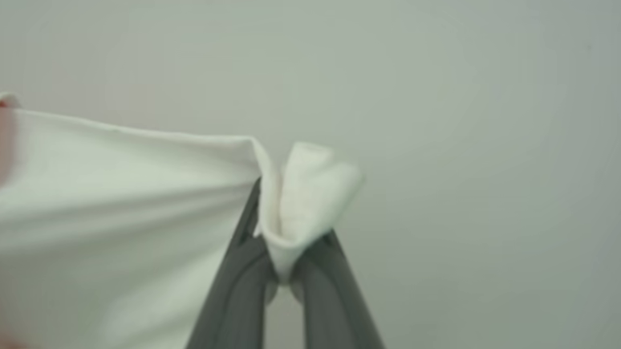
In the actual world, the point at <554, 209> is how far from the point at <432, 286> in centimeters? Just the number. 9.4
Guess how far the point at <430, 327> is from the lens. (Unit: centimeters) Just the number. 27.6
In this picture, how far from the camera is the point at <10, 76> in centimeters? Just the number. 19.9
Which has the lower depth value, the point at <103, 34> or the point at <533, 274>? point at <103, 34>
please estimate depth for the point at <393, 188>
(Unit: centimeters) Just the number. 24.5
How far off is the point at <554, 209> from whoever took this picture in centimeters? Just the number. 26.4
